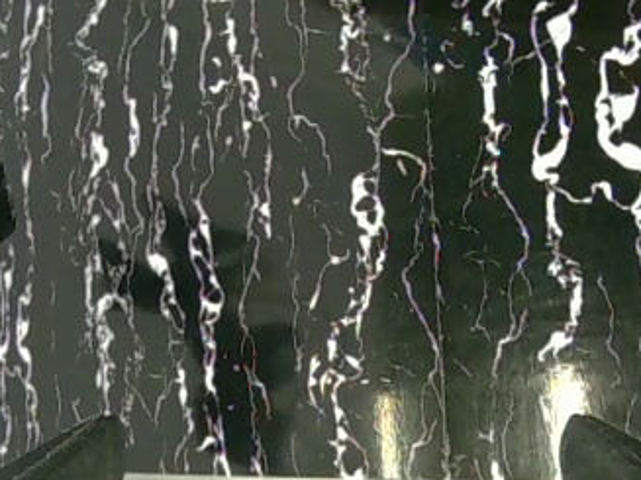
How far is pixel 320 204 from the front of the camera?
0.542 meters

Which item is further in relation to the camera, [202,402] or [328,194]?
[202,402]

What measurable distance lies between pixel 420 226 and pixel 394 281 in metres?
0.038

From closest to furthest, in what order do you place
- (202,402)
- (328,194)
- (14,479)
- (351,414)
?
(14,479)
(351,414)
(328,194)
(202,402)

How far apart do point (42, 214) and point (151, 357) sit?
0.226 meters

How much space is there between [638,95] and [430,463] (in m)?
0.240

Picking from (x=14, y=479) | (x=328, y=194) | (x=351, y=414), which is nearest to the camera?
(x=14, y=479)

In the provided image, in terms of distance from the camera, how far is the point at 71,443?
0.408 feet

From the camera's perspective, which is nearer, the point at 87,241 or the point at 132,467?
the point at 132,467

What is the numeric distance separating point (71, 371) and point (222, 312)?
21.0cm

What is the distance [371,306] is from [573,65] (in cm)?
18.9

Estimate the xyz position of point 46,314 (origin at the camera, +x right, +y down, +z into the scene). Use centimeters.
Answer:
(-26.6, 7.3, 75.1)

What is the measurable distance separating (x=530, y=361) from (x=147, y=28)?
1.494 feet

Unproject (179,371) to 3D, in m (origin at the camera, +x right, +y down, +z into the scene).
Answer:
(-0.114, 0.106, 0.615)

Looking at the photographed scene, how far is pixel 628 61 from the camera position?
1.362 ft

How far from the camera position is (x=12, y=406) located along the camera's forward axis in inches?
30.46

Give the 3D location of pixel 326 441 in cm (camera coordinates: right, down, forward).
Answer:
(0.4, 13.7, 51.1)

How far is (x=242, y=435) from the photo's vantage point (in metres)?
0.562

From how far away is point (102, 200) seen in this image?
710mm

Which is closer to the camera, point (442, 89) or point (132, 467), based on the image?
point (442, 89)

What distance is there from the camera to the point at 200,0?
0.652 meters

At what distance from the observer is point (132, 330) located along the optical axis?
0.661 m

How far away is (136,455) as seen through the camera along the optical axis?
63.8 centimetres
